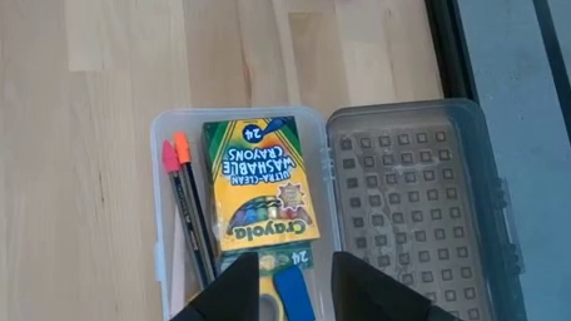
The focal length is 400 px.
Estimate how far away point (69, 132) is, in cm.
30.9
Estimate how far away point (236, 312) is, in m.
0.074
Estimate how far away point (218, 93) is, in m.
0.342
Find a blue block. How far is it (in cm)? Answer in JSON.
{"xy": [291, 285], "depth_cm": 30.5}
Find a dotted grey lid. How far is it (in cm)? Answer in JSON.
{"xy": [407, 225], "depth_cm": 34.5}
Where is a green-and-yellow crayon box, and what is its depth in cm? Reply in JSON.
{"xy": [257, 168], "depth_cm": 29.7}
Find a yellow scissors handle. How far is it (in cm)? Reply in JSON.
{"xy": [268, 295], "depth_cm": 30.6}
